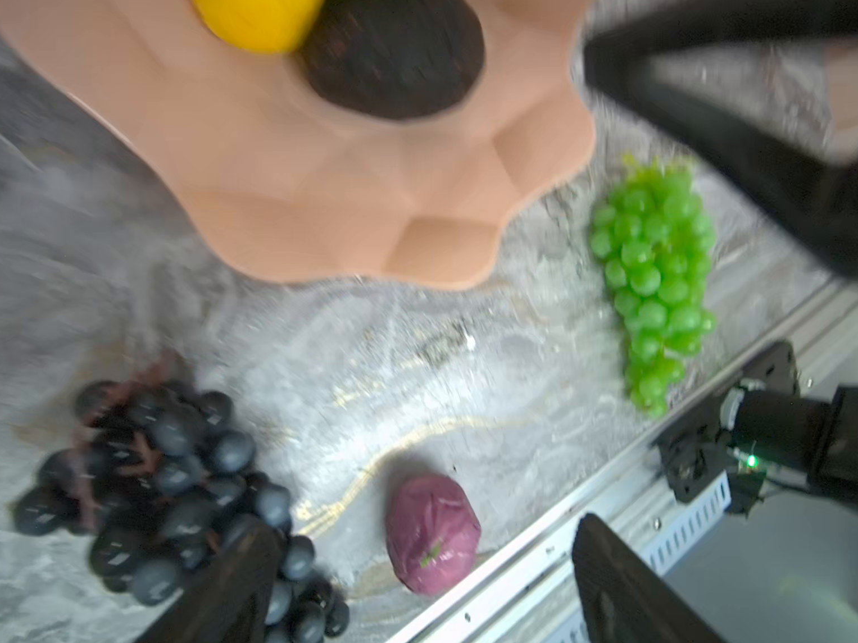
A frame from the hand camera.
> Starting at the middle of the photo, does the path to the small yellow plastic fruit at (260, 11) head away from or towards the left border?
towards
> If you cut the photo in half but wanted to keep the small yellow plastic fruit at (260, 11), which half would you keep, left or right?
left
